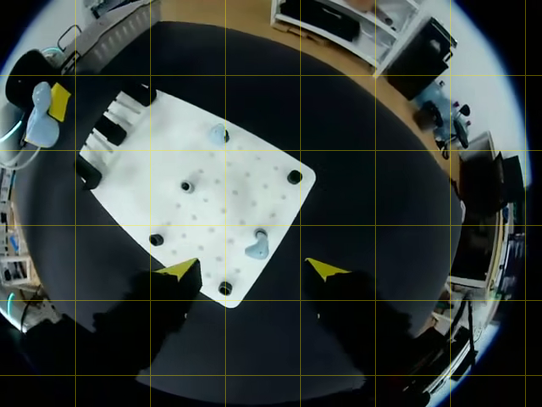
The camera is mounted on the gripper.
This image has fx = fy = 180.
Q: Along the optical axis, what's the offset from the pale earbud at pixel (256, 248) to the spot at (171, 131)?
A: 3.8 cm
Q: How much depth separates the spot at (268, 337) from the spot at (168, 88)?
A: 3.2 cm
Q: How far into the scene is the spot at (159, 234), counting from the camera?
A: 15.6 cm
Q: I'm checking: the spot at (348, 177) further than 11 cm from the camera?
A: Yes
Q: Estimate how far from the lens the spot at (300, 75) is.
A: 19.8 cm
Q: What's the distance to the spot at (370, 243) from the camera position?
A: 17.2 cm
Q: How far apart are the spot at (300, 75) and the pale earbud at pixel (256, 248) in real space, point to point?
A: 22.1 cm
